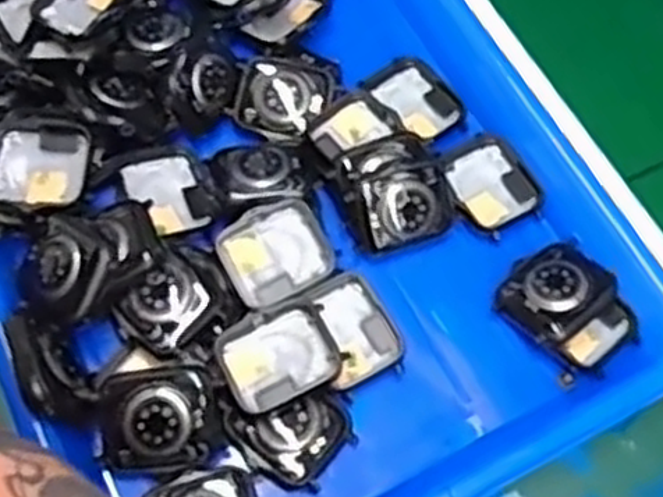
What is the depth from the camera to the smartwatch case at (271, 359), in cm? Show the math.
Edges: (225, 380), (328, 331)
Real size parallel to the image plane ≈ 4.4 cm
Apparent size = sqrt((328 - 225)^2 + (380 - 331)^2) = 114 px
Focal length ≈ 960 px
Distance = focal length * real size / apparent size = 960 * 4.4 / 114 = 37.1 cm
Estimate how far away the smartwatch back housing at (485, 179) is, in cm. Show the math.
Edges: (470, 141), (514, 222)
Real size parallel to the image plane ≈ 4.2 cm
Apparent size = sqrt((514 - 470)^2 + (222 - 141)^2) = 92 px
Distance = focal length * real size / apparent size = 960 * 4.2 / 92 = 43.8 cm
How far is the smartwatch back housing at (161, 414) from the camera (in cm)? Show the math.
Edges: (98, 420), (220, 420)
Real size parallel to the image plane ≈ 4.5 cm
Apparent size = 220 - 98 = 122 px
Distance = focal length * real size / apparent size = 960 * 4.5 / 122 = 35.4 cm
